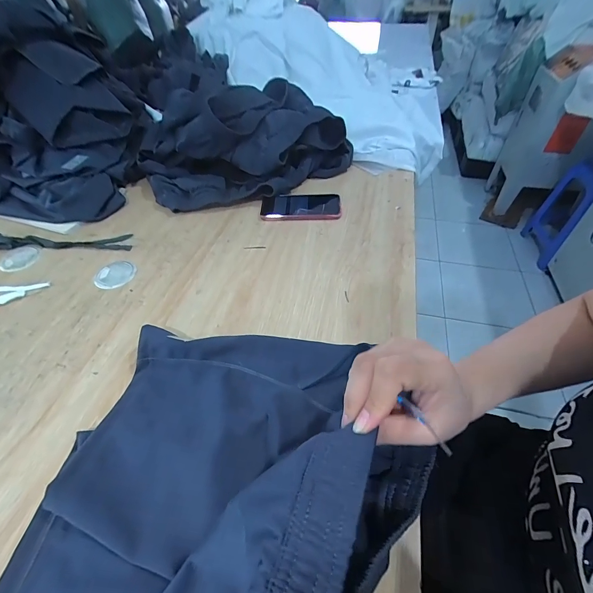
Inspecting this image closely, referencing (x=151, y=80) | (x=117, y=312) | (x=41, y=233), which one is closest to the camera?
(x=117, y=312)

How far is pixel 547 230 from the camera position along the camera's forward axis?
171.3 cm

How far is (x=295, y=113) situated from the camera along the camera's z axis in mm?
691

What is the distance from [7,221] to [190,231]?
39.4 centimetres

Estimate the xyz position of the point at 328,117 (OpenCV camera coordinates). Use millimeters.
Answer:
(69, -390, 698)

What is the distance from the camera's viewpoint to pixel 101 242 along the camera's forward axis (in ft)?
1.99

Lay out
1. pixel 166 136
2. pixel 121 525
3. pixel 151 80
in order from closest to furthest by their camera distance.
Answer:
pixel 121 525 < pixel 166 136 < pixel 151 80

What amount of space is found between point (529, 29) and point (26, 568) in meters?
2.73

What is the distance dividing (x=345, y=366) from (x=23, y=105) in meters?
0.79

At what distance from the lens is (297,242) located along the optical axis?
590 mm

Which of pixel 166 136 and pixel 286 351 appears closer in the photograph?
pixel 286 351

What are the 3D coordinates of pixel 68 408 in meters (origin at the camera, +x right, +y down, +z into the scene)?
(-0.277, 0.136, 0.389)

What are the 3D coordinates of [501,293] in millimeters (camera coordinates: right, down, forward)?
(1025, -15, 1600)

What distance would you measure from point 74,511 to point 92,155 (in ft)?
2.19

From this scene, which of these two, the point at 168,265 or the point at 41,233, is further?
the point at 41,233

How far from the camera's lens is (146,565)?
27.7cm

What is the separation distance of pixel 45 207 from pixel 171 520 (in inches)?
24.94

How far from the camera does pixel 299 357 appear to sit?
409mm

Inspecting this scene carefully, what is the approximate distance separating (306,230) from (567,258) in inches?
57.26

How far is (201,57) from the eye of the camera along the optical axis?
1.06 metres

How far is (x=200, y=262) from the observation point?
0.57 metres

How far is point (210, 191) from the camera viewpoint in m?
0.66
